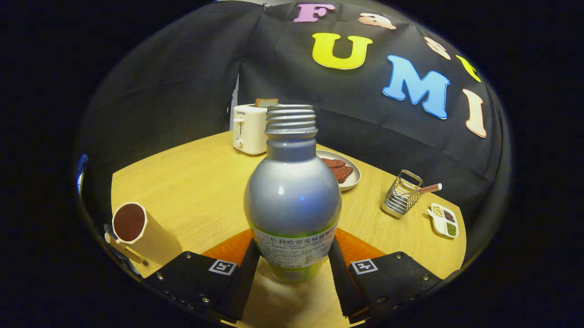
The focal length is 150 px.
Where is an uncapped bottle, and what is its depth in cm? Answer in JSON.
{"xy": [292, 200], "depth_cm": 7.3}
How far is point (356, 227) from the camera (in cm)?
26.2
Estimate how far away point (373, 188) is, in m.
0.378
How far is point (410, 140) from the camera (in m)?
0.483
